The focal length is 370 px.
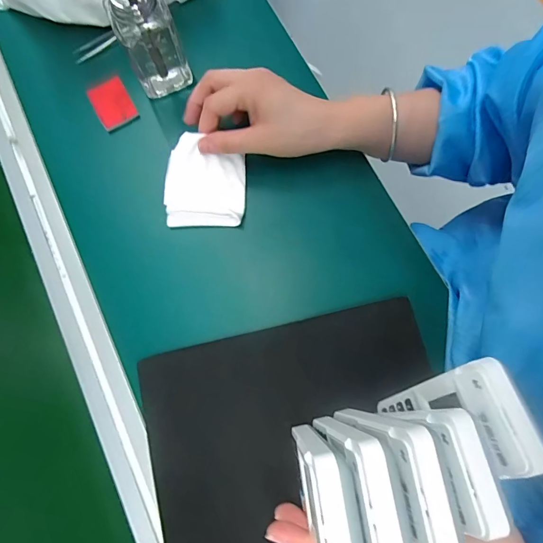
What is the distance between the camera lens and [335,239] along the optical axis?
38.3 cm

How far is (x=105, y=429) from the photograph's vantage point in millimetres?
330

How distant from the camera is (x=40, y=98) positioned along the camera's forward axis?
15.50 inches

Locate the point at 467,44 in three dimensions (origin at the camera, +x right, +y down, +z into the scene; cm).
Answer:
(90.8, -105.1, 173.5)

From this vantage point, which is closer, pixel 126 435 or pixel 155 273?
pixel 126 435

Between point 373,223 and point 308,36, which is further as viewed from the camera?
point 308,36

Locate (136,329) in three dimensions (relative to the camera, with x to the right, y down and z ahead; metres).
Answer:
(-0.126, 0.054, 0.350)

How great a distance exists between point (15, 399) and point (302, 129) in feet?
2.005

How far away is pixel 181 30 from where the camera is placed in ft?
1.426

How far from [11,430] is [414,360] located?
1.998 feet

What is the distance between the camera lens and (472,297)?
1.142 ft

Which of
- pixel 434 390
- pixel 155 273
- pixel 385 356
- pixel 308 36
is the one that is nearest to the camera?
pixel 434 390

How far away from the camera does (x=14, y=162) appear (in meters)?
0.385

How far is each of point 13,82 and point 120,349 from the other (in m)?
0.307

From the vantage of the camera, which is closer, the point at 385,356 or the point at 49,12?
the point at 385,356

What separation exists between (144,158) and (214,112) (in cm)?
10.0

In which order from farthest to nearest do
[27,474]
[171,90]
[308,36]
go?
[308,36], [27,474], [171,90]

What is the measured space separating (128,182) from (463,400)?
35.1cm

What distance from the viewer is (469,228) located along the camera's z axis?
0.416 m

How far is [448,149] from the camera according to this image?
1.117 feet

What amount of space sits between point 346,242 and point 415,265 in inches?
2.78

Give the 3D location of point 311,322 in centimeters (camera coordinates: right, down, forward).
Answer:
(3.6, 4.6, 33.9)

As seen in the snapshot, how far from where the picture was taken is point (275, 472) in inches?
11.84
